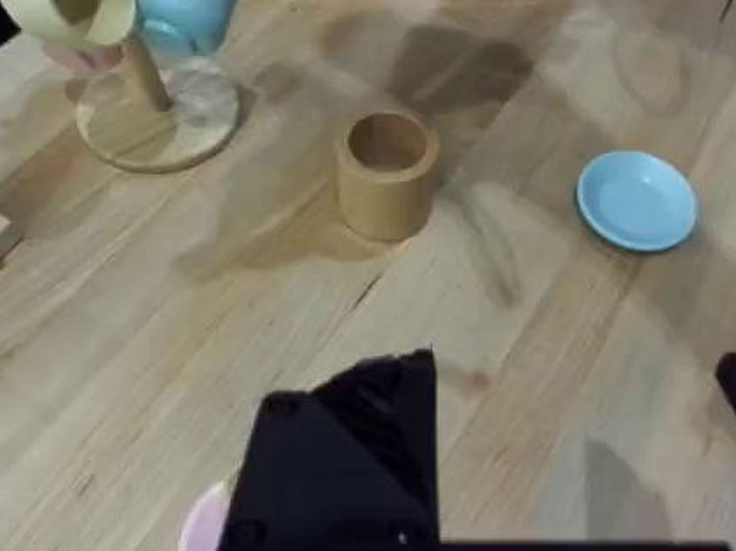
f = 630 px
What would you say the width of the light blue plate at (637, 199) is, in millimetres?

81

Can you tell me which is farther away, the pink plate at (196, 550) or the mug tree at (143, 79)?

mug tree

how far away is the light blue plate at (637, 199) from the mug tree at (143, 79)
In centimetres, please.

32

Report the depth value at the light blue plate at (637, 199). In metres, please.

0.42

